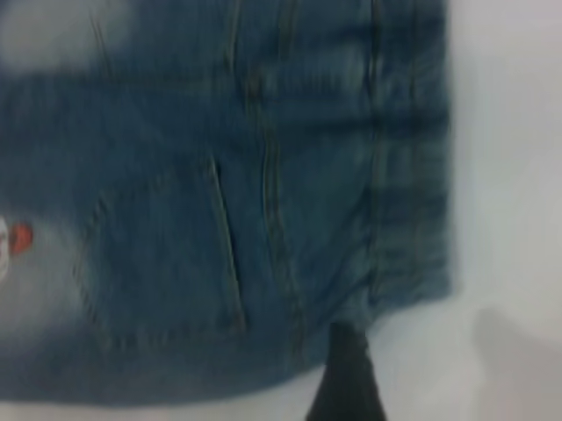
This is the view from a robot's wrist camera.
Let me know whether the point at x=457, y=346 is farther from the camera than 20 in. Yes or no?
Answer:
No
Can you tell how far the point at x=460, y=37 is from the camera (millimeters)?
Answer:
Close to 306 mm.
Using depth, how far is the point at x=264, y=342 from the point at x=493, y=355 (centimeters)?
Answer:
Around 12.7 cm, point to point.
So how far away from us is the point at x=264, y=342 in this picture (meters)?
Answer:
Close to 0.321 m.
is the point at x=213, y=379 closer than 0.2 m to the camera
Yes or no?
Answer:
No
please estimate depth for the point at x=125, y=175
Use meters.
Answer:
Roughly 0.386 m.
